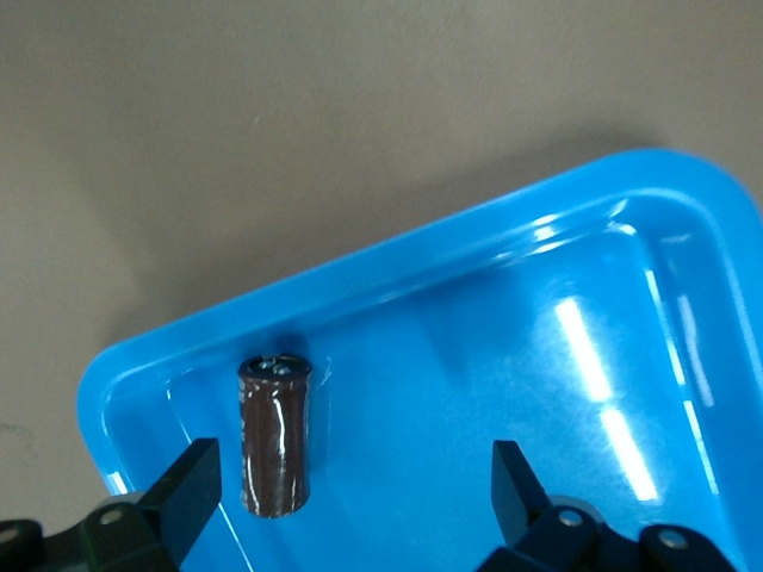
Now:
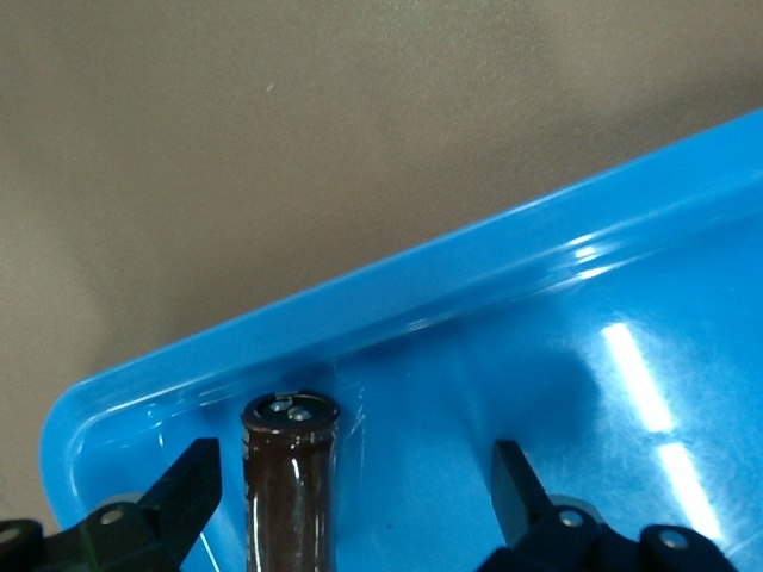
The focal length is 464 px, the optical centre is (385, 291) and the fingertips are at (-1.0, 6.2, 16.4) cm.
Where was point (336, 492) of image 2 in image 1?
[309, 430]
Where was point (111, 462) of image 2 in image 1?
[132, 410]
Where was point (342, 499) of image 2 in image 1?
[314, 436]
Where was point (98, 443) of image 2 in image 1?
[120, 396]
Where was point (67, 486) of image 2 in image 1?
[99, 427]
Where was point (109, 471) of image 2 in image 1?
[130, 417]
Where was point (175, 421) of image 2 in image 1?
[182, 378]
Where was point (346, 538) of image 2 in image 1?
[316, 466]
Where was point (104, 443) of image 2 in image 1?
[125, 396]
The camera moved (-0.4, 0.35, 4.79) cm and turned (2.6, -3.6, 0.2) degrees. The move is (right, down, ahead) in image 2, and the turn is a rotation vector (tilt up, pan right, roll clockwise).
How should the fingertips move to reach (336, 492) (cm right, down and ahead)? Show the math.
In image 1: (309, 430)
Lens distortion: small
With the camera's turn undone = (309, 430) rotated by (-2.6, 3.6, -0.2) degrees = (338, 452)
Shift in y = 452 - 492 = -40 px
Pixels from centre = 452 - 291 = 161 px
Depth = (focal length * move down - pixels from centre * move ahead) / shift = (464 * 0.35 - 161 * 4.79) / (-40) = (162.4 - 771.19) / (-40) = -608.79 / (-40) = 15.2 cm
Right of the camera = (x - centre x) * depth / focal length = (336 - 385) * 15.2 / 464 = -1.6 cm
Down from the camera = (y - centre y) * depth / focal length = (492 - 291) * 15.2 / 464 = 6.6 cm
From the fingertips = (right, down, depth) - fingertips = (-1.6, 6.6, 15.2) - (-1.0, 6.2, 16.4) = (-0.6, 0.4, -1.2) cm
Would closing now pinch that exact spot? yes
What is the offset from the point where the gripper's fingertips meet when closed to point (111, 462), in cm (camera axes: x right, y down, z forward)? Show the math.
In image 1: (132, 410)
Lens distortion: small
With the camera's turn undone = (132, 410) rotated by (-2.6, 3.6, -0.2) degrees = (166, 429)
Shift in x = 166 - 111 = 55 px
Pixels from centre = 166 - 385 = -219 px
Depth = (focal length * move right - pixels from centre * move ahead) / shift = (464 * (-0.4) - (-219) * 4.79) / 55 = (-185.6 - (-1049.01)) / 55 = 863.41 / 55 = 15.7 cm
Right of the camera: about -9.4 cm
Down from the camera: about 5.9 cm
From the fingertips = (right, down, depth) - fingertips = (-9.4, 5.9, 15.7) - (-1.0, 6.2, 16.4) = (-8.4, -0.3, -0.7) cm
Would closing now pinch that exact spot? no
